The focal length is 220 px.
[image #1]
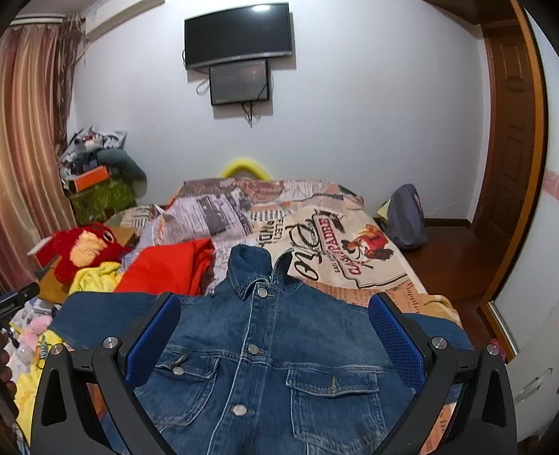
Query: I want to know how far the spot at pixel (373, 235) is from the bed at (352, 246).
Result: 95 millimetres
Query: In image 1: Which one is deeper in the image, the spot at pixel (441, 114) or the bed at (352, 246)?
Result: the spot at pixel (441, 114)
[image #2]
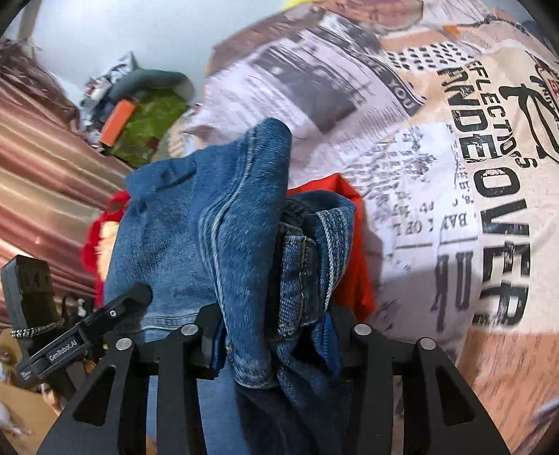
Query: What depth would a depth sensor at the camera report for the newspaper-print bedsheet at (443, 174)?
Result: 127 millimetres
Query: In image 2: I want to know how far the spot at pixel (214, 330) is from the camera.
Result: 77 millimetres
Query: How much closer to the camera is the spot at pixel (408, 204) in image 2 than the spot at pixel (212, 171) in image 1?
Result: 1433 millimetres
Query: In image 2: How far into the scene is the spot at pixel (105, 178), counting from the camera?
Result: 1183 millimetres
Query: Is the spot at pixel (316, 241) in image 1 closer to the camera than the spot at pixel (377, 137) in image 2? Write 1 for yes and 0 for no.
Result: 0
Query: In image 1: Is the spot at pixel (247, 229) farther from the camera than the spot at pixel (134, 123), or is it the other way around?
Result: the spot at pixel (134, 123)
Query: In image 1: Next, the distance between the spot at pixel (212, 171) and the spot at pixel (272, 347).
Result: 1486 millimetres
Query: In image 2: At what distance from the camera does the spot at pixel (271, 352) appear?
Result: 83 millimetres
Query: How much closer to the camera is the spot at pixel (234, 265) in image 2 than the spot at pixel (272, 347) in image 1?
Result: 217 millimetres
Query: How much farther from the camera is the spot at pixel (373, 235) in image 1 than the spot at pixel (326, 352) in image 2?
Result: 578 millimetres
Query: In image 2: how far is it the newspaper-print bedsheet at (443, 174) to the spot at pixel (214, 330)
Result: 172 millimetres
